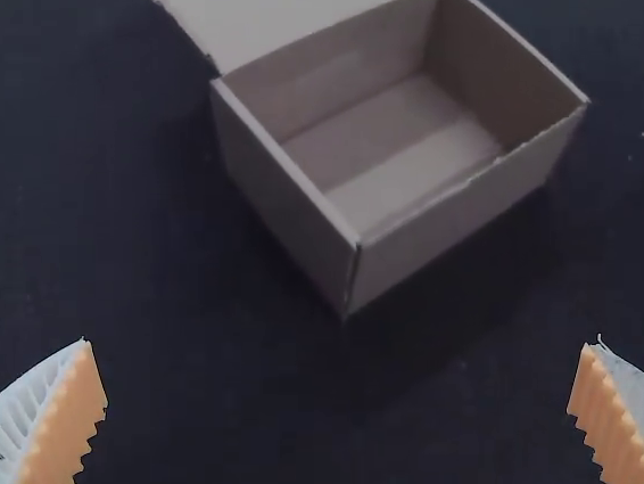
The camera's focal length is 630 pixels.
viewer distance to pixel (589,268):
37 centimetres
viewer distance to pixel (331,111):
42 centimetres
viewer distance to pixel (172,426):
32 centimetres
